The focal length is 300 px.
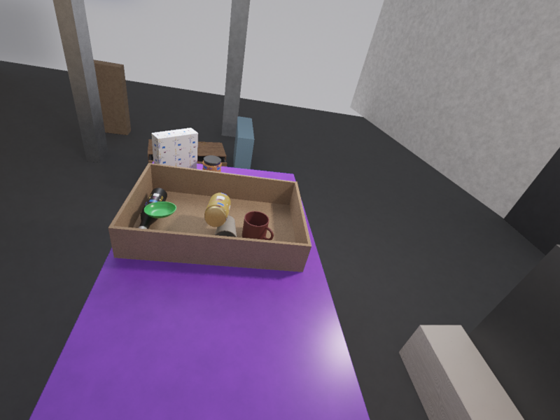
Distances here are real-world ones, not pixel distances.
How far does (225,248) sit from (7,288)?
1.543 meters

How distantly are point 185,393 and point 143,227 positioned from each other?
20.89 inches

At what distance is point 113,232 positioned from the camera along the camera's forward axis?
33.43 inches

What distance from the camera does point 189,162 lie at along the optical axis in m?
1.320

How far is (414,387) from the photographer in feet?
5.249

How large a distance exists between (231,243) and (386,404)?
127.2 centimetres

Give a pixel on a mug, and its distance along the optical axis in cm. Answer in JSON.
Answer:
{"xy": [256, 230], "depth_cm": 103.5}

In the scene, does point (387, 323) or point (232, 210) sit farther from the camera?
point (387, 323)

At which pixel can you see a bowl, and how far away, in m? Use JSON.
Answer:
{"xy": [160, 209], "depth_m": 1.041}

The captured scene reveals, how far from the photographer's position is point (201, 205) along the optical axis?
1.196 metres

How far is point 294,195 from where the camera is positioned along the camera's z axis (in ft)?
4.050

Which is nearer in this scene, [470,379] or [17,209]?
[470,379]

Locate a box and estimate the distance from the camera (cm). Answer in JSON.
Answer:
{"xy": [176, 148], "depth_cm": 123.5}

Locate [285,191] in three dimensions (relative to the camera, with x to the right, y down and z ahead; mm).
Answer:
(26, -80, 1273)

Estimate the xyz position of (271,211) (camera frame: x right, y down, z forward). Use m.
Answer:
(-0.037, 0.004, 1.255)

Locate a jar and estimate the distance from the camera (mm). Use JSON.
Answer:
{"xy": [218, 210], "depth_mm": 957}

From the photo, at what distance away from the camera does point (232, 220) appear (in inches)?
41.34

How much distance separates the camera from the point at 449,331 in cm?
159.1

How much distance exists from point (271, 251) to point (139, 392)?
0.486 meters

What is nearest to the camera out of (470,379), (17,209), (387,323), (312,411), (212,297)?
(312,411)

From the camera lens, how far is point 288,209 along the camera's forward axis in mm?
1287
